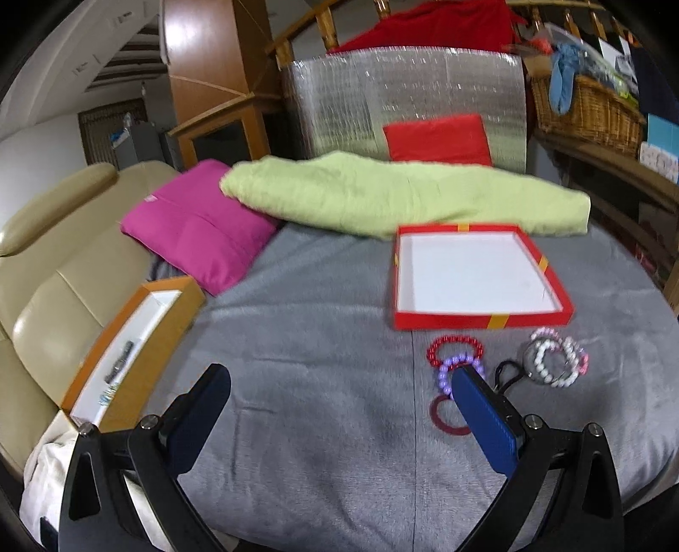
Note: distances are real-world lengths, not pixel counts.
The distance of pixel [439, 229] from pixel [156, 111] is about 4.974 metres.
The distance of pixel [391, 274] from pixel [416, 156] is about 0.699 metres.
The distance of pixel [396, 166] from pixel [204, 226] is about 0.598 metres.
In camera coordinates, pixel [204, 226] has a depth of 0.507 metres.
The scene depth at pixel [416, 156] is 0.883 metres.
